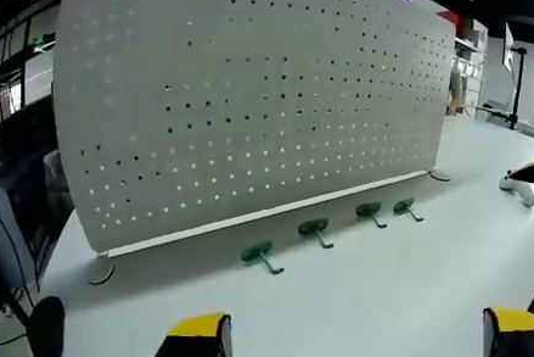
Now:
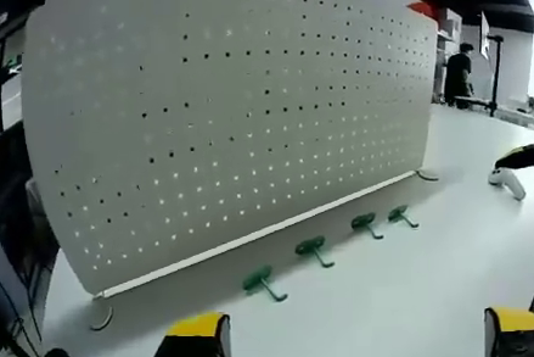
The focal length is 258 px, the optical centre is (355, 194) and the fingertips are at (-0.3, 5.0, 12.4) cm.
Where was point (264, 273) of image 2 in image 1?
[264, 247]
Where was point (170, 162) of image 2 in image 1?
[187, 134]
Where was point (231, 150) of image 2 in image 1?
[245, 129]
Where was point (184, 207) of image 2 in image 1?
[196, 178]
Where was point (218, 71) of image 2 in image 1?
[237, 56]
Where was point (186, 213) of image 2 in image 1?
[197, 184]
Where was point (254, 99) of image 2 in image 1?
[270, 84]
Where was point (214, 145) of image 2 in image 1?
[230, 122]
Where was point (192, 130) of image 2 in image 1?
[209, 108]
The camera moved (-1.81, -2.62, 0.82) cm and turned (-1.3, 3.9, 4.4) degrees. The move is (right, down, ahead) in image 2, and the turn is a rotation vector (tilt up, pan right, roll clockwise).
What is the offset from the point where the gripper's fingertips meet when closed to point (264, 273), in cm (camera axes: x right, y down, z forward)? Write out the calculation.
Same point in image 1: (264, 247)
Lens distortion: too large to triangulate
Estimated depth ≈ 28.6 cm
Right of the camera ≈ -10.9 cm
Down from the camera ≈ 9.4 cm
From the fingertips = (right, down, depth) - fingertips = (-10.9, 9.4, 28.6) - (-0.3, 5.0, 12.4) = (-10.6, 4.4, 16.2) cm
Between the fingers? no
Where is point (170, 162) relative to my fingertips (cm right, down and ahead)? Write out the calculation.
Same point in image 1: (187, 134)
Lens distortion: too large to triangulate
Estimated depth ≈ 23.7 cm
Right of the camera ≈ -21.1 cm
Down from the camera ≈ -3.7 cm
From the fingertips = (right, down, depth) - fingertips = (-21.1, -3.7, 23.7) - (-0.3, 5.0, 12.4) = (-20.8, -8.7, 11.3) cm
Between the fingers? no
